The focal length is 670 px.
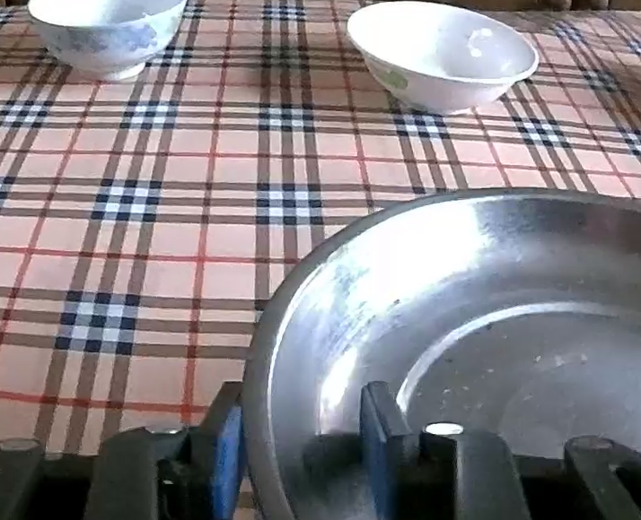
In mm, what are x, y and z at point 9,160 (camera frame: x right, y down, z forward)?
(-213, -67, 420)

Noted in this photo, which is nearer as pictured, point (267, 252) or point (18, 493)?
point (18, 493)

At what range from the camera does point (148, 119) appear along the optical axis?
1.543 ft

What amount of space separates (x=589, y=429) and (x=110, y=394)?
21.4cm

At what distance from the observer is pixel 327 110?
19.62 inches

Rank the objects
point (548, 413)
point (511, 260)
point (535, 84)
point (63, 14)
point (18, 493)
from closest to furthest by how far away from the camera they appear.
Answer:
point (18, 493) < point (548, 413) < point (511, 260) < point (63, 14) < point (535, 84)

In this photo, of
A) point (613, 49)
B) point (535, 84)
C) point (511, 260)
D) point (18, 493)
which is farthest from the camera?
point (613, 49)

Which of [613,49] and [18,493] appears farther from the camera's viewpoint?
[613,49]

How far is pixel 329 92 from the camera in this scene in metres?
0.517

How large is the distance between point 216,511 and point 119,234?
0.989 ft

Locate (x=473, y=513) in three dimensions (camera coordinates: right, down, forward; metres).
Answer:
(0.019, 0.032, 0.078)

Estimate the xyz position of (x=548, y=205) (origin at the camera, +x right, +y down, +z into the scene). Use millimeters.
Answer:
(78, -18, 220)

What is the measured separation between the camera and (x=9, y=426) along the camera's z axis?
10.94 inches

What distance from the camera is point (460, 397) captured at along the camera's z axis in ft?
0.606

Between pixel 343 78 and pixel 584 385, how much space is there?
0.401 m

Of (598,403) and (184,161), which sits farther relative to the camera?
(184,161)

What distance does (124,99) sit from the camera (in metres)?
0.489

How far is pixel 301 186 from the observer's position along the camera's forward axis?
42.5 centimetres

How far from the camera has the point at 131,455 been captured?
0.093 meters

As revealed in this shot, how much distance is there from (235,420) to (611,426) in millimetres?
112

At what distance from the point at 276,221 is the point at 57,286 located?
0.134 m

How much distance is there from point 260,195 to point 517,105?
0.824 feet

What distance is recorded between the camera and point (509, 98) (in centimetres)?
54.1
